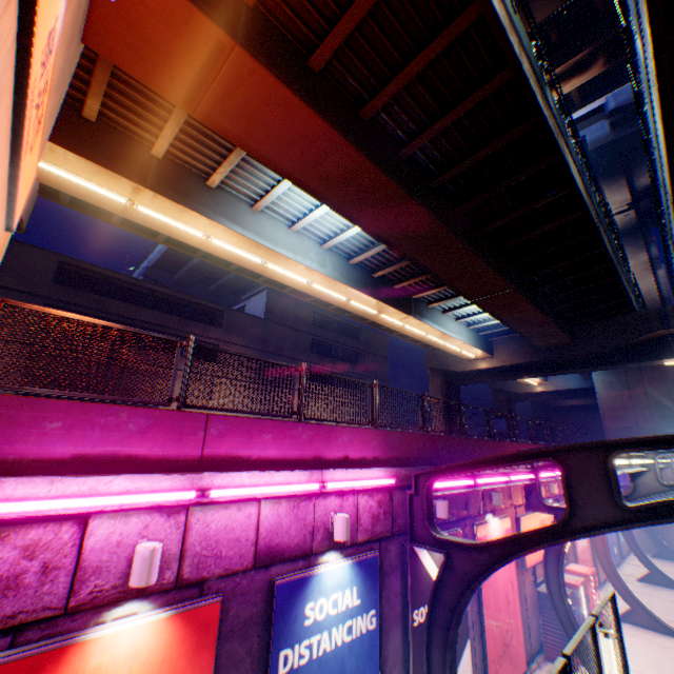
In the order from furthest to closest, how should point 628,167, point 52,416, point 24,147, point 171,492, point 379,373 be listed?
point 379,373, point 628,167, point 171,492, point 52,416, point 24,147

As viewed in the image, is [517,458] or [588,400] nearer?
[517,458]

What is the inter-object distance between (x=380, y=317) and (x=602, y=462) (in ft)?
48.2

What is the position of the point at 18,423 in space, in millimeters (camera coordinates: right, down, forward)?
(-3630, 990, 3840)

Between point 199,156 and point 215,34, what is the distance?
500 cm

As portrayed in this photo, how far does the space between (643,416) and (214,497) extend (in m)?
34.7

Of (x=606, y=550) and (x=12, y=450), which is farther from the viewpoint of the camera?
(x=606, y=550)

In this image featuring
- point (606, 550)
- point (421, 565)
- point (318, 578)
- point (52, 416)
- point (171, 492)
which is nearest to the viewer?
point (52, 416)

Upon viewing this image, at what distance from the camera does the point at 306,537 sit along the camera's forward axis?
6.12 metres

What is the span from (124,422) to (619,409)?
35915mm

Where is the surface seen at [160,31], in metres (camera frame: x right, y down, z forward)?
(-3.25, -5.63, 6.21)

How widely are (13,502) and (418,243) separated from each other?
12.1 meters

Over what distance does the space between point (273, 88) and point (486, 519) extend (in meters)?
13.2

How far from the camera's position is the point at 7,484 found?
354 centimetres

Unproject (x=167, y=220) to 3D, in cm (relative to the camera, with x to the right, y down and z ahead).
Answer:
(-571, -393, 1138)

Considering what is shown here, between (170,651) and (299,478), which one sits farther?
(299,478)

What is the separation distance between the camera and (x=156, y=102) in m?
9.20

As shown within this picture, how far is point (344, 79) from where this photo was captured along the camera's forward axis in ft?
27.9

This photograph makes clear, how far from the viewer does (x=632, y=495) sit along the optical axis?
10.0 metres

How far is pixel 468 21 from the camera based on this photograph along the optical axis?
7.14m

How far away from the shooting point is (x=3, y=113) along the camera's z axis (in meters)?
2.83

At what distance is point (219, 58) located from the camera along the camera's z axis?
662 cm

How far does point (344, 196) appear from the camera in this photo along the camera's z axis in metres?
10.1
